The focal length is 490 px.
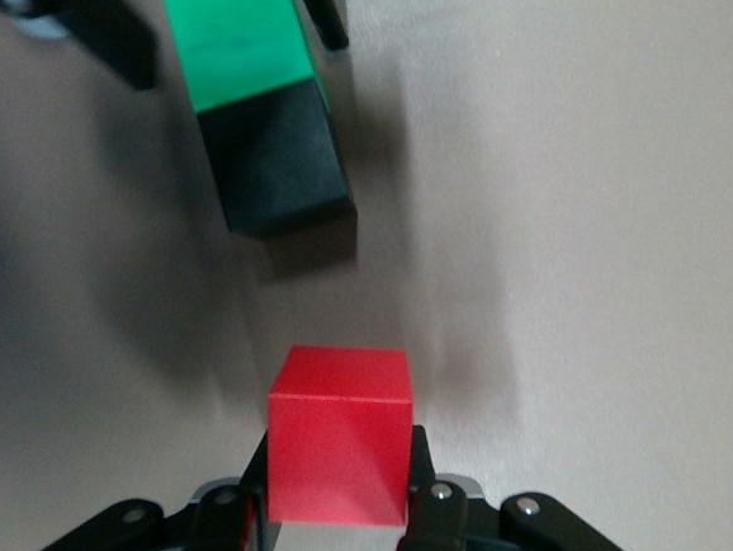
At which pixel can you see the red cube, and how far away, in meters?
(340,433), 0.118 meters

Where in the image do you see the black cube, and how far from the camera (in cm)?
[275, 156], 13.2 cm

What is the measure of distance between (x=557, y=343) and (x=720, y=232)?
0.220ft

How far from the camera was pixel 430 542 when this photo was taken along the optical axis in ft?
0.30

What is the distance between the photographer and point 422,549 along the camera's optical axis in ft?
0.29

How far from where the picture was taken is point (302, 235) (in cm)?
17.0

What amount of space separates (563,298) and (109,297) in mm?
159

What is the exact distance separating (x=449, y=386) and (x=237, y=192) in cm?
9.5

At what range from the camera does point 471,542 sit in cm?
10.4

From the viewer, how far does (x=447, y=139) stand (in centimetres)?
16.7

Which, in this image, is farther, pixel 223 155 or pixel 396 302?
pixel 396 302

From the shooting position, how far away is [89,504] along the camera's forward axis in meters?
0.18

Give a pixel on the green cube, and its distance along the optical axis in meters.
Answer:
(235, 29), 0.131 meters

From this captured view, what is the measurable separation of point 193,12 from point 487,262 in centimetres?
11.6

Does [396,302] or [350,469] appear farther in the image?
[396,302]

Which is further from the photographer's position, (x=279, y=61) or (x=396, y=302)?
(x=396, y=302)

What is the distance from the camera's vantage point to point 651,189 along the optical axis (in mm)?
164

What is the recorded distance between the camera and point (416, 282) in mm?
169

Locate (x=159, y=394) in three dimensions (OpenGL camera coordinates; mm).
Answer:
(-73, -42, -175)

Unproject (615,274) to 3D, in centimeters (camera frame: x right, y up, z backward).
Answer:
(8.5, 0.0, -16.6)
